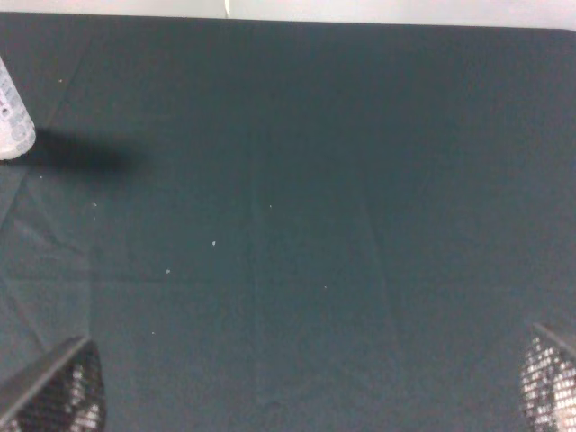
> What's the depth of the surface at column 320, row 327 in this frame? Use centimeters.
It's roughly 40.1 centimeters from the lens.
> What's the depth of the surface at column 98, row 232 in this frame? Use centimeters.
It's roughly 44.8 centimeters from the lens.
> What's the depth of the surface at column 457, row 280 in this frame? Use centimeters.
It's roughly 43.1 centimeters from the lens.
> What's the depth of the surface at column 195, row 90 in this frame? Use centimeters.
It's roughly 56.8 centimeters from the lens.
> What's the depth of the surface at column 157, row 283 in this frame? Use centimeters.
It's roughly 41.9 centimeters from the lens.
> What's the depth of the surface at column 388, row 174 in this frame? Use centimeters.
It's roughly 50.2 centimeters from the lens.
